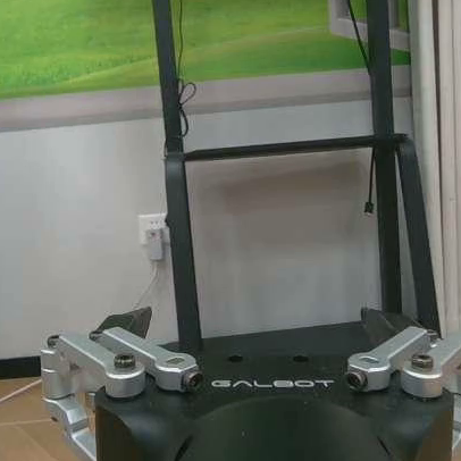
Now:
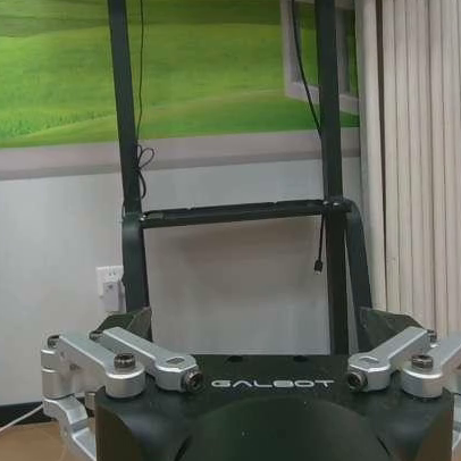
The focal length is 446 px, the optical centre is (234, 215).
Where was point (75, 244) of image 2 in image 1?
[117, 192]
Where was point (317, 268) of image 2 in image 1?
[367, 210]
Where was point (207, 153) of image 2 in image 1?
[249, 96]
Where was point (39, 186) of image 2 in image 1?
[80, 133]
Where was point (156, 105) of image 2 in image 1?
[196, 46]
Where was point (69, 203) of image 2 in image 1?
[111, 150]
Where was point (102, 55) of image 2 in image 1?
out of view
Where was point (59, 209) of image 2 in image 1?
[101, 156]
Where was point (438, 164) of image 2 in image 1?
out of view
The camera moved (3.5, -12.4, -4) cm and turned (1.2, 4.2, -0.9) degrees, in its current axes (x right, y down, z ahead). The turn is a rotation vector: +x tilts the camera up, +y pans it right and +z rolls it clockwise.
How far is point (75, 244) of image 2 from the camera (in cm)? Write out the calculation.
Match in image 1: (117, 192)
Lens distortion: small
Corrected for the turn = (117, 192) rotated by (-1.2, -4.2, 0.9) degrees = (82, 199)
Parallax in y = 199 - 244 = -45 px
Pixels from centre = 199 - 215 = -16 px
Depth = (focal length * move down - pixels from centre * move ahead) / parallax = (446 * (-12.4) - (-16) * (-4)) / (-45) = (-5530.4 - 64) / (-45) = -5594.4 / (-45) = 124.3 cm
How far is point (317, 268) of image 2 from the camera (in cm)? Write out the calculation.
Match in image 1: (367, 210)
Lens distortion: small
Corrected for the turn = (367, 210) rotated by (-1.2, -4.2, 0.9) degrees = (332, 221)
Parallax in y = 221 - 268 = -47 px
Pixels from centre = 221 - 215 = 6 px
Depth = (focal length * move down - pixels from centre * move ahead) / parallax = (446 * (-12.4) - 6 * (-4)) / (-47) = (-5530.4 - (-24)) / (-47) = -5506.4 / (-47) = 117.2 cm
